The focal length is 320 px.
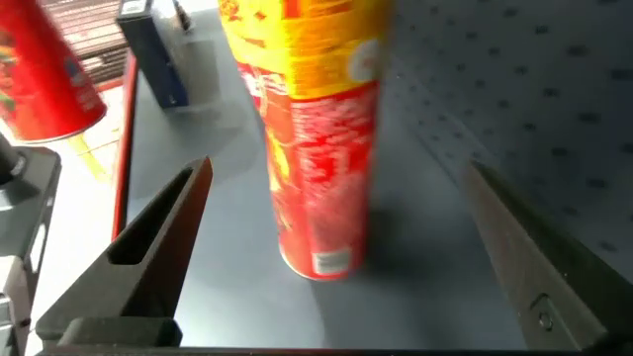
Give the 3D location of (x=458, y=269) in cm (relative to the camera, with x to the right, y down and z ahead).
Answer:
(11.2, 7.2, 25.2)

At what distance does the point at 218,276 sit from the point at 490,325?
20.3cm

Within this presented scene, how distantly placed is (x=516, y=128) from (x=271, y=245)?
0.202m

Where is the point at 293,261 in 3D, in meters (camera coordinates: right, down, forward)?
(-0.016, 0.062, 0.236)

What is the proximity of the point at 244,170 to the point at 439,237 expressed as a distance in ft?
0.625

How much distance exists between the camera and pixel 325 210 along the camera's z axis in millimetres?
170

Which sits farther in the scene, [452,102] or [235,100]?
[235,100]

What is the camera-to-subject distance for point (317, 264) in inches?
8.66

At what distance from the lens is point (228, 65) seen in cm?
43.9

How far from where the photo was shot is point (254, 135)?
35.5cm

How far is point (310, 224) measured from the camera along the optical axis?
182 mm

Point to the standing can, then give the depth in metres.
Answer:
[316, 168], 0.146 metres

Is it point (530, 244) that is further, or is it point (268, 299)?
point (268, 299)

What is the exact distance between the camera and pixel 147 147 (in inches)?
13.49

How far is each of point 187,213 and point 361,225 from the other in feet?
0.402

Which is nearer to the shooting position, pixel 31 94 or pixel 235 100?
pixel 31 94

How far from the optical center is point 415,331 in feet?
0.737

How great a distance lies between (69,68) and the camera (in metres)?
0.229
